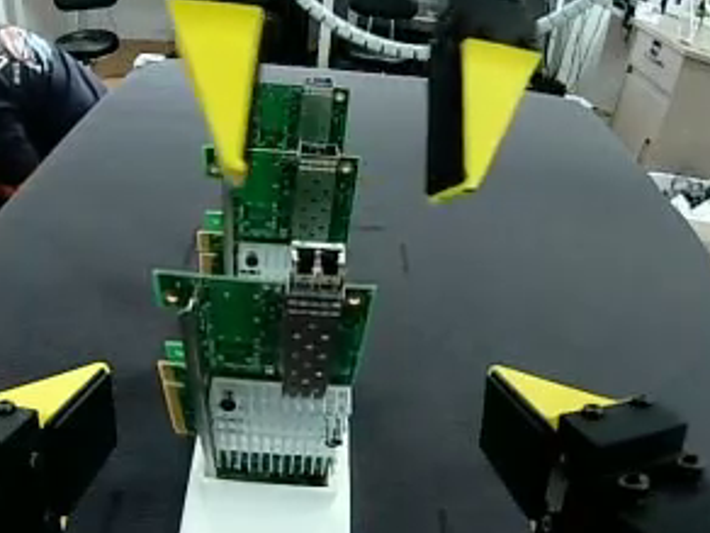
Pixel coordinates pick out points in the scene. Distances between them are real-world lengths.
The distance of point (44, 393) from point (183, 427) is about 12.2 centimeters.
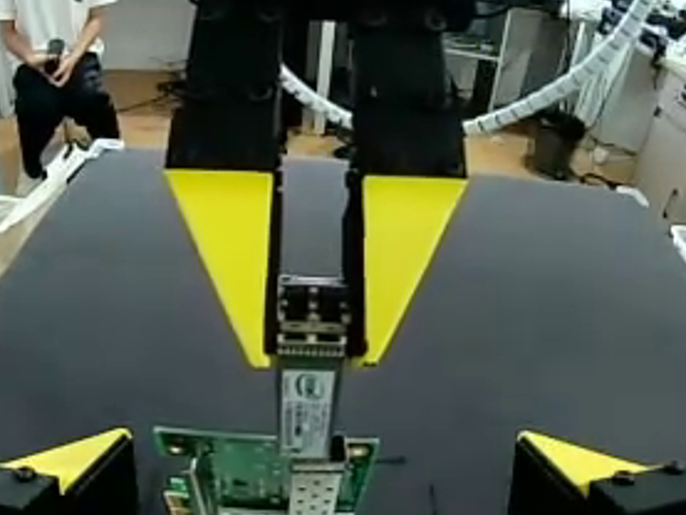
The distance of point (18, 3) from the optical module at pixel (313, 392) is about 170.1 centimeters.
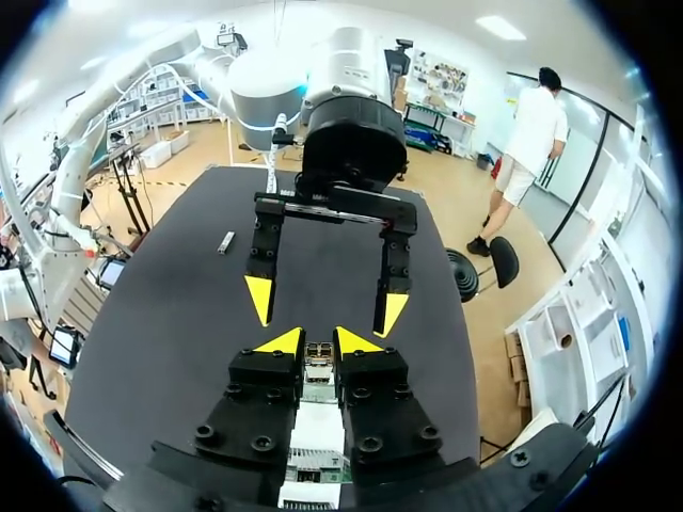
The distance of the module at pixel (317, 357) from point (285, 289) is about 24.9 centimeters.
